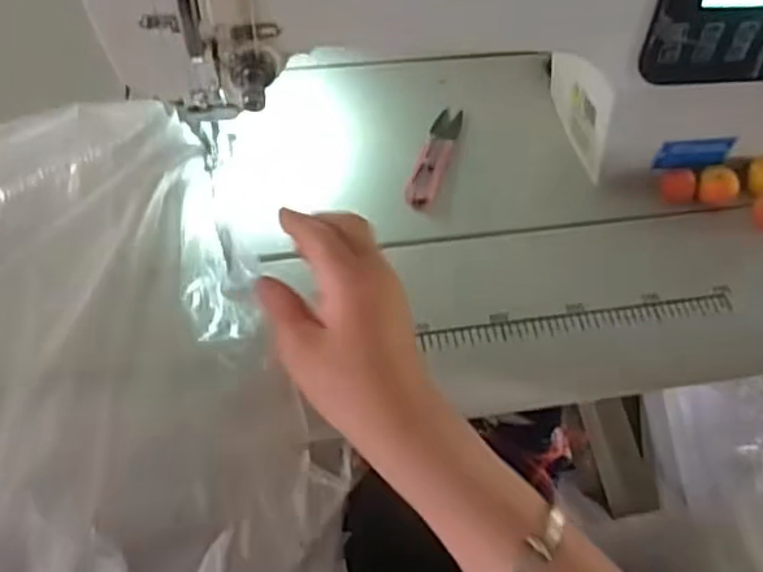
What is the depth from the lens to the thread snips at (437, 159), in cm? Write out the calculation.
Opposite edges: (457, 110), (417, 210)
True size across the view ≈ 7.9 cm
Size in pixels = √((457 - 417)² + (210 - 110)²) = 108 px
Focal length ≈ 730 px
Distance from the camera = focal length × true size / size in pixels = 730 × 7.9 / 108 = 53.4 cm
